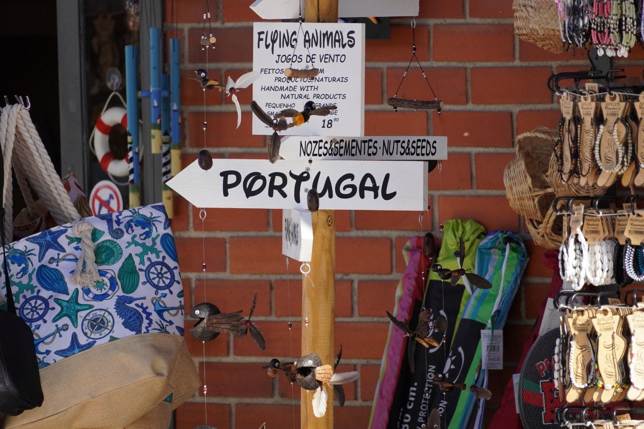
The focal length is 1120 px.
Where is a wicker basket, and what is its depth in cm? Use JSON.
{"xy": [530, 174], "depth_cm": 191.1}
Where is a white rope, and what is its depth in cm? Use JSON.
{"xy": [42, 171], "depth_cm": 167.7}
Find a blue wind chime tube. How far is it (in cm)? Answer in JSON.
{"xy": [132, 121], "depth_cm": 215.9}
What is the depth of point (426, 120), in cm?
212.2
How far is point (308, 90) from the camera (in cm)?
158.9
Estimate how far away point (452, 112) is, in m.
2.113
